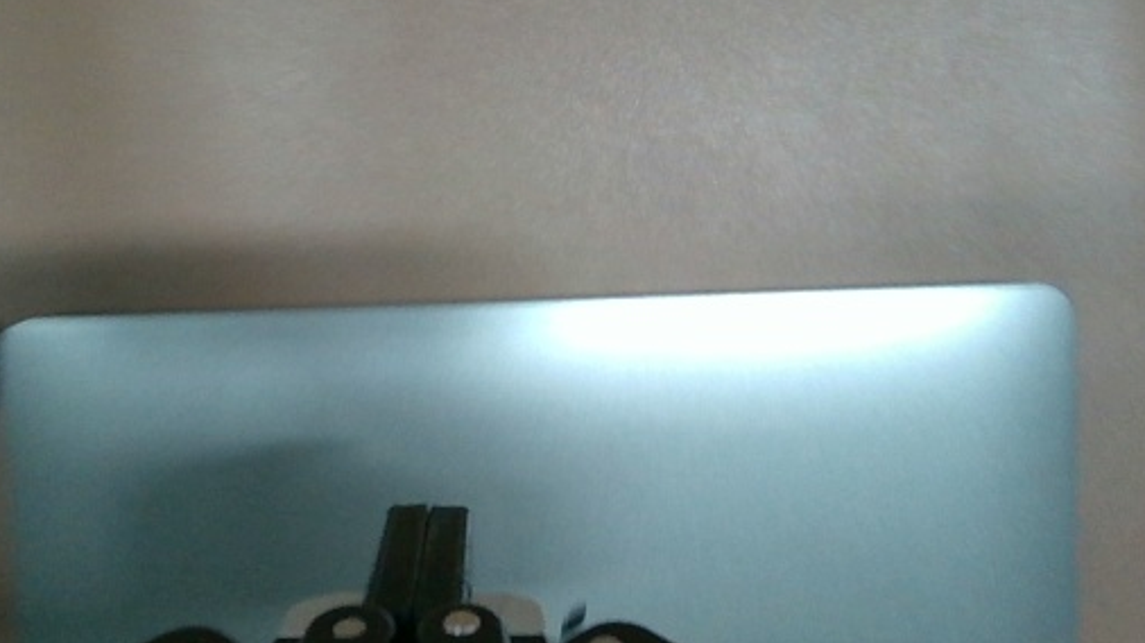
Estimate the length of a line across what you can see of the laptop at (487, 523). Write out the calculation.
Physical span ≈ 30.2 cm
Endpoints: (14, 523), (1073, 523)
Apparent span = 1073 − 14 = 1059 px
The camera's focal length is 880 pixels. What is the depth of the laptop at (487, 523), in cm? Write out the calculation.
Depth = focal length × physical span ÷ apparent span = 880 × 30.2 ÷ 1059 = 25.1 cm
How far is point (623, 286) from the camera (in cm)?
25.0
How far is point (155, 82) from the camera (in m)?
0.24
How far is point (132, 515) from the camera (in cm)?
24.3
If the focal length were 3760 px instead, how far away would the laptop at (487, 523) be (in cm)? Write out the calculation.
Depth = focal length × physical span ÷ apparent span = 3760 × 30.2 ÷ 1059 = 107.2 cm
